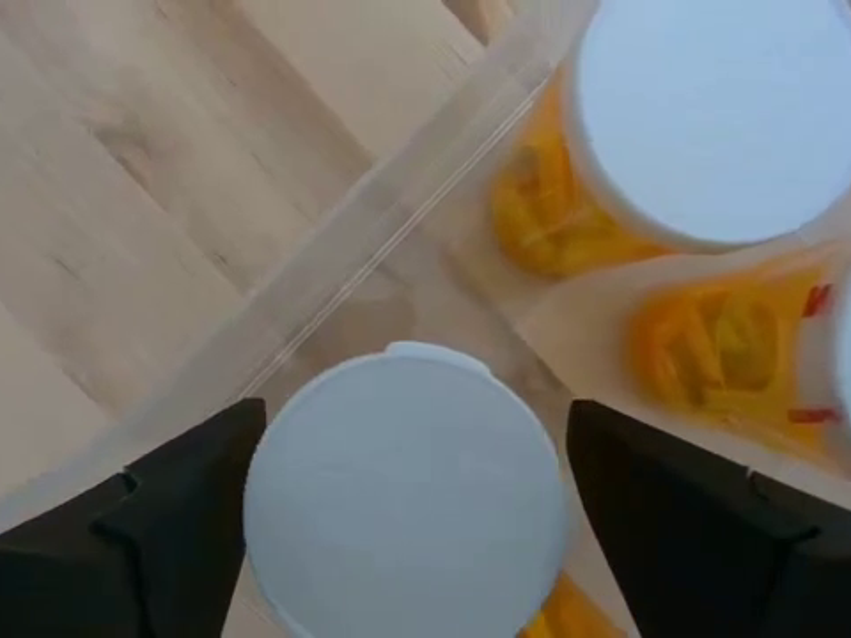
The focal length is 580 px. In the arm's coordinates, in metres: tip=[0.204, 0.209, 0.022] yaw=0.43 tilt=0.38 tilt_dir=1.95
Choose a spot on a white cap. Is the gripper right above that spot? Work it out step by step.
White cap: at (401, 488)
Where the gripper would land: (422, 420)
Offset right in the image ≈ -0.006 m
Offset up in the image ≈ -0.005 m
Image right, in the arm's axes = (cos(yaw), sin(yaw)) = (cos(0.43), sin(0.43)) = (0.909, 0.417)
Image up, in the arm's axes = (-sin(yaw), cos(yaw)) = (-0.417, 0.909)
Move = offset right × image right + offset up × image up = -0.006 × (0.909, 0.417) + (-0.005) × (-0.417, 0.909) = (-0.003, -0.007) m
Goal = tip + move = (0.204, 0.209) + (-0.003, -0.007) = (0.201, 0.202) m
Distance to move = √((-0.003)² + (-0.007)²) = 0.008 m
Lined up (within 0.02 m)? 0.008 < 0.02, so yes
